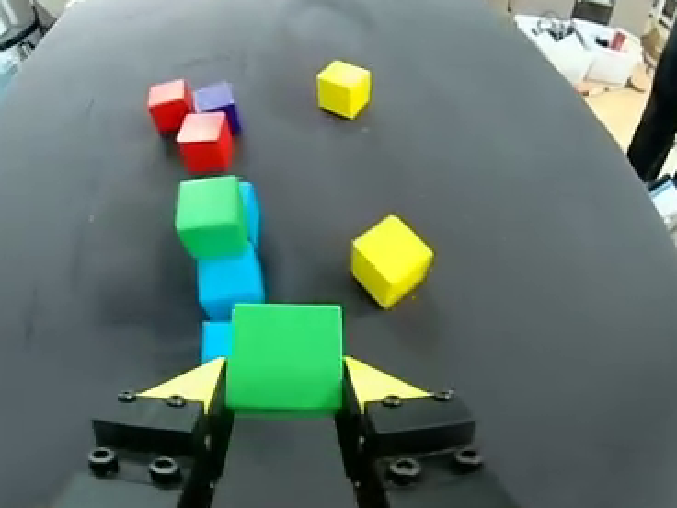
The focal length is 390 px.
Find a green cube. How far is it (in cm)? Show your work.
Pixel: (284, 369)
Edges: (229, 358), (343, 358)
Size in the image = 343 - 229 = 114 px
Actual size ≈ 3.0 cm
Depth = focal length * actual size / size in the image = 390 * 3.0 / 114 = 10.3 cm
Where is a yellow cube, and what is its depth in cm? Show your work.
Pixel: (389, 254)
Edges: (361, 284), (416, 235)
Size in the image = sqrt((416 - 361)^2 + (284 - 235)^2) = 74 px
Actual size ≈ 3.9 cm
Depth = focal length * actual size / size in the image = 390 * 3.9 / 74 = 20.6 cm
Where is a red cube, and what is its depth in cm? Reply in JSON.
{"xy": [205, 142], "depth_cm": 25.6}
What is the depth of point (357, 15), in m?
0.406
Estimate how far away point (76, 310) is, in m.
0.221
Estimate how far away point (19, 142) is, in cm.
33.9
